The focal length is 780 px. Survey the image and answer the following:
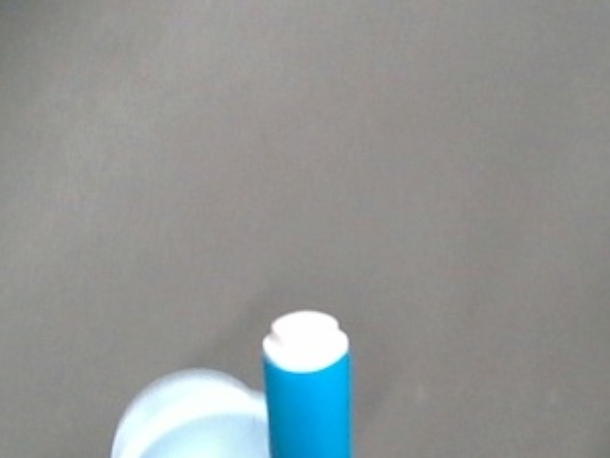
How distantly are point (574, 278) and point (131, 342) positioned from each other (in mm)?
265

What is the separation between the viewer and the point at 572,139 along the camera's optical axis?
1.554 feet

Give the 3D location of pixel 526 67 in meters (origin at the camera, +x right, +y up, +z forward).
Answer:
(0.135, 0.098, 0.468)

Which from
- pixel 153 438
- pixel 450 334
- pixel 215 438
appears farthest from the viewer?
pixel 450 334

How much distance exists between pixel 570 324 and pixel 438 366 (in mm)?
92

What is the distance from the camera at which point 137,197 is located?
0.403m

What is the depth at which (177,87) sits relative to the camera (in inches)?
16.19

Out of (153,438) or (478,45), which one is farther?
(478,45)

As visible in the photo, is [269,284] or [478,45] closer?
[269,284]

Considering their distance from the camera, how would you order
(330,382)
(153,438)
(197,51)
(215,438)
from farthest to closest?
1. (197,51)
2. (215,438)
3. (153,438)
4. (330,382)

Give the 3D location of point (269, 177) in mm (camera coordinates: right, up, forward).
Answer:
(-18, 27, 422)

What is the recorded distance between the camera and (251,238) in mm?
417

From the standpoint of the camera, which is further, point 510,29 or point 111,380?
point 510,29

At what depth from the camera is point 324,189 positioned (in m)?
0.429

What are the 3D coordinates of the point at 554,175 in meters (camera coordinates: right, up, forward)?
(0.153, 0.032, 0.469)

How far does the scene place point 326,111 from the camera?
432mm

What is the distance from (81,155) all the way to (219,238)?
0.081 meters

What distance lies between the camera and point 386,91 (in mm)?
442

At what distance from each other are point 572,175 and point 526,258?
2.39 inches

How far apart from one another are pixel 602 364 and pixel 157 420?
291 millimetres

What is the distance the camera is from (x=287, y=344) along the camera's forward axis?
14.1 cm

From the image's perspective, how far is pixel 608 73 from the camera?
483 mm

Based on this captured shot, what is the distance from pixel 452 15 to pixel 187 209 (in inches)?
7.61
